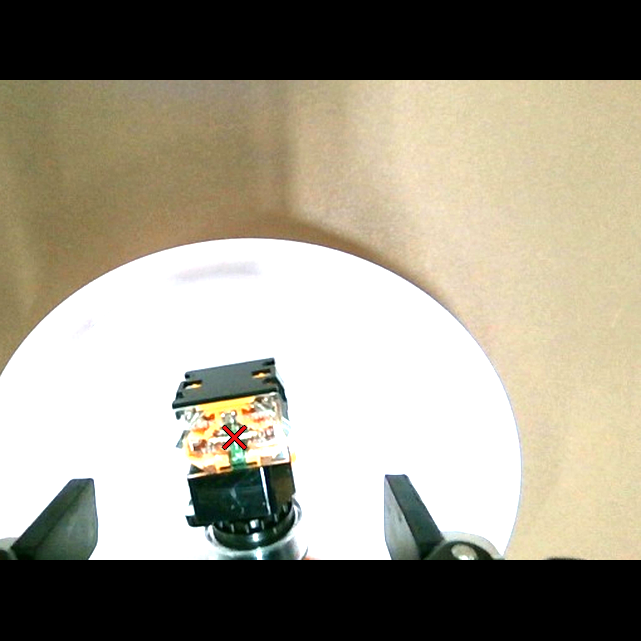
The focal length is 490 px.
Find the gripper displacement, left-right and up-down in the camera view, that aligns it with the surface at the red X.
1 millimetre to the left and 22 millimetres up
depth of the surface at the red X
147 millimetres
